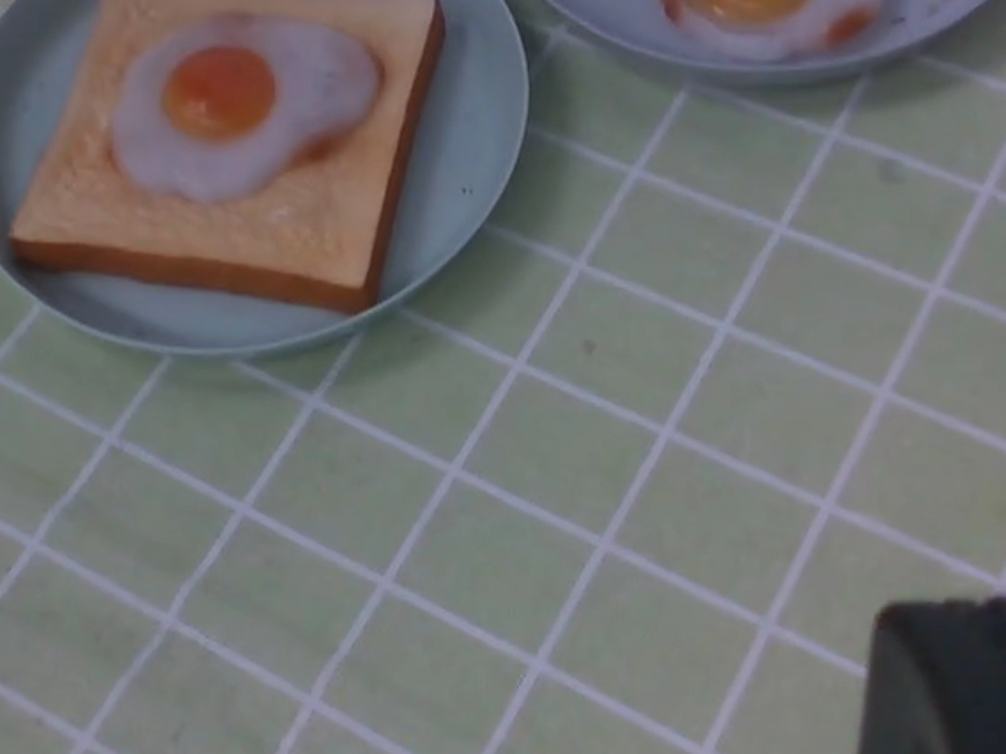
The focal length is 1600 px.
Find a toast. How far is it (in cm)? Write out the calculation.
Pixel: (285, 242)
Opposite edges: (67, 106), (408, 156)
Apparent size = sqrt((408 - 67)^2 + (156 - 106)^2) = 345 px
Actual size: about 11.4 cm
Distance = focal length * actual size / apparent size = 1600 * 11.4 / 345 = 52.9 cm
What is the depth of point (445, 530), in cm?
45.1
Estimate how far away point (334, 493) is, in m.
0.461
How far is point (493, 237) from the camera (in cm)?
49.8
